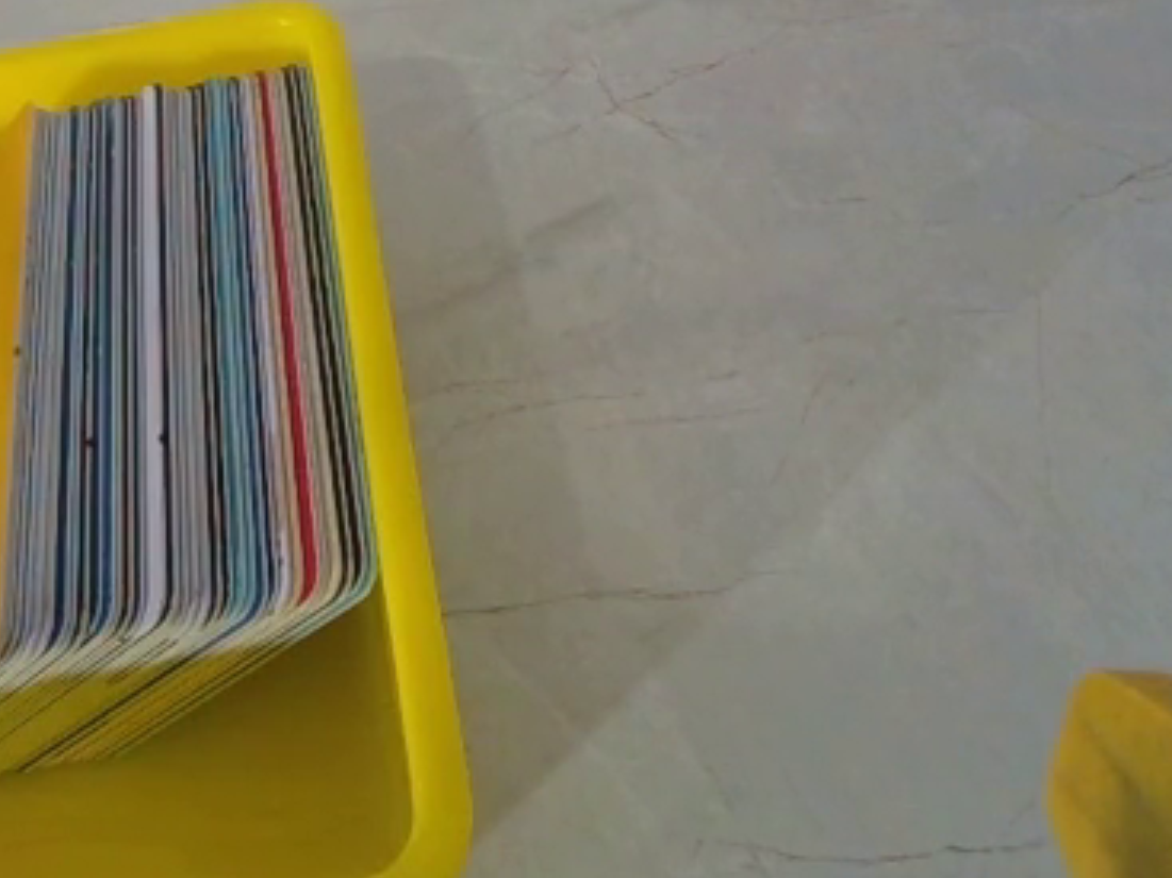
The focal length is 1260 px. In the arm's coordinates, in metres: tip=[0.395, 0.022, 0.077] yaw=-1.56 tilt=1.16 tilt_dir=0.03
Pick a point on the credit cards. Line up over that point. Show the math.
Credit cards: pixel (151, 407)
Spot straight below the gripper: (445, 859)
Error right in the picture: about -0.033 m
Error up in the picture: about 0.050 m
Picture right, in the arm's axes = (cos(yaw), sin(yaw)) = (cos(-1.56), sin(-1.56)) = (0.011, -1.000)
Picture up, in the arm's axes = (-sin(yaw), cos(yaw)) = (1.000, 0.011)
Move = error right * picture right + error up * picture up = -0.033 * (0.011, -1.000) + 0.050 * (1.000, 0.011) = (0.050, 0.034) m
Goal = tip + move = (0.395, 0.022) + (0.050, 0.034) = (0.445, 0.056) m
Length of the move = sqrt(0.050^2 + 0.034^2) = 0.060 m
Lined up before moving (within 0.02 m)? 0.060 >= 0.02, so no
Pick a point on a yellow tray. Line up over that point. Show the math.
Yellow tray: pixel (423, 630)
Spot straight below the gripper: (445, 859)
Error right in the picture: about -0.002 m
Error up in the picture: about 0.021 m
Picture right, in the arm's axes = (cos(yaw), sin(yaw)) = (cos(-1.56), sin(-1.56)) = (0.011, -1.000)
Picture up, in the arm's axes = (-sin(yaw), cos(yaw)) = (1.000, 0.011)
Move = error right * picture right + error up * picture up = -0.002 * (0.011, -1.000) + 0.021 * (1.000, 0.011) = (0.021, 0.002) m
Goal = tip + move = (0.395, 0.022) + (0.021, 0.002) = (0.416, 0.024) m
Length of the move = sqrt(0.021^2 + 0.002^2) = 0.021 m
Lined up before moving (within 0.02 m)? 0.021 >= 0.02, so no
